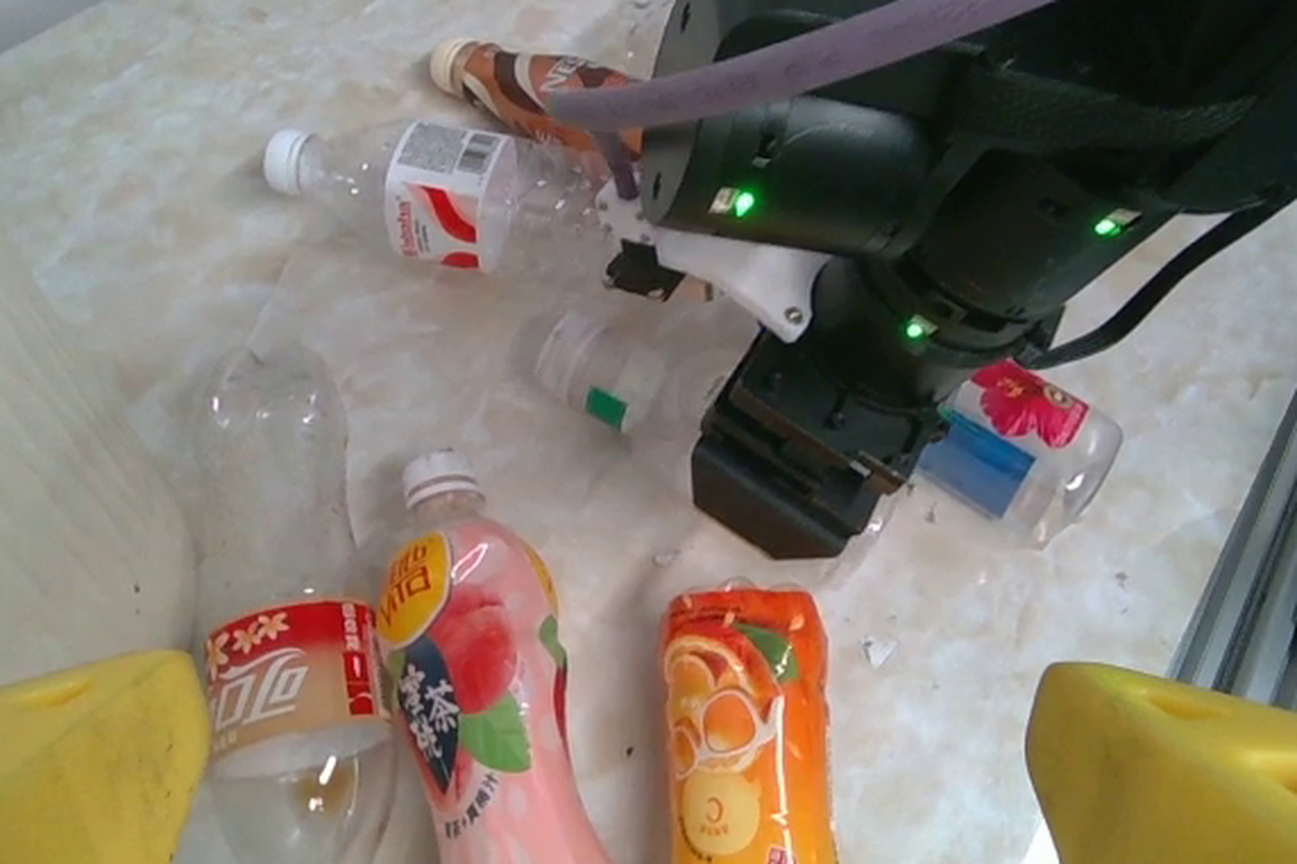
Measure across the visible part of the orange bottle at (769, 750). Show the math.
Real size ≈ 5.4 cm
Endpoints: (668, 754), (827, 748)
Apparent size = √((827 - 668)² + (754 - 748)²) = 159 px
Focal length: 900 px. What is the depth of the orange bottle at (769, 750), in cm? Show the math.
Distance = focal length × real size / apparent size = 900 × 5.4 / 159 = 30.6 cm
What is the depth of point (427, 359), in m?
0.44
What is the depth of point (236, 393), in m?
0.38
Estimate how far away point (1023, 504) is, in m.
0.39
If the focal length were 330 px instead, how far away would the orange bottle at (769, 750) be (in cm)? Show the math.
Distance = focal length × real size / apparent size = 330 × 5.4 / 159 = 11.2 cm
